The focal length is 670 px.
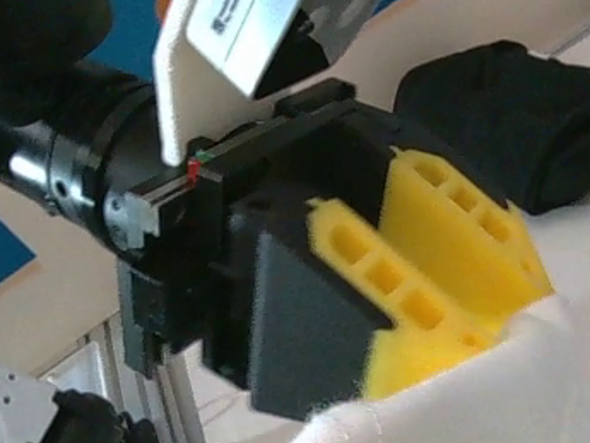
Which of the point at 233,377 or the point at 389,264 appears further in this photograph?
the point at 233,377

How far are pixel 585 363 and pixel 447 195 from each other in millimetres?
355

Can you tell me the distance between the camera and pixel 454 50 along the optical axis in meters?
0.836

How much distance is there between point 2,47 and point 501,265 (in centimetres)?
14.9

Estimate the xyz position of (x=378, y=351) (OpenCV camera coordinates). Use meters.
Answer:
(0.018, 0.028, 0.146)

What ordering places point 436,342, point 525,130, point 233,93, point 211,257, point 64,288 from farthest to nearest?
point 64,288
point 525,130
point 233,93
point 211,257
point 436,342

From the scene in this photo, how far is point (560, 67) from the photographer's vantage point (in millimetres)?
672

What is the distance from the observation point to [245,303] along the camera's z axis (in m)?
0.176

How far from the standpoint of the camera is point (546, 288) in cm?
17.9

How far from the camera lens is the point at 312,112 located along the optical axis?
0.208 meters

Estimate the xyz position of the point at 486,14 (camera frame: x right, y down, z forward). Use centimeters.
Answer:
(22.7, -24.4, 83.0)

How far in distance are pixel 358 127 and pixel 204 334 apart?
7.4 centimetres

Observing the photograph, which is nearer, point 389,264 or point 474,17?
point 389,264

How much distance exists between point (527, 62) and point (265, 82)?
1.974 feet

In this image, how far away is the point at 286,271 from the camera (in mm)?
153

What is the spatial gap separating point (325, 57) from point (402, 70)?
66.7cm

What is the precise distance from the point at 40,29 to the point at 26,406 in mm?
371

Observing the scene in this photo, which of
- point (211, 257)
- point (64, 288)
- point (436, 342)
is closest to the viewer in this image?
point (436, 342)

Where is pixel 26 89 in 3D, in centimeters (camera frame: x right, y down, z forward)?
(-8.1, -4.0, 20.5)

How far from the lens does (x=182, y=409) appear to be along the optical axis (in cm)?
65.8

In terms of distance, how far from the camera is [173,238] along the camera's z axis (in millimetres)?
176

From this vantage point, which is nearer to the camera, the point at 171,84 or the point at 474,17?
the point at 171,84

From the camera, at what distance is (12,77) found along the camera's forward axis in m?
0.196
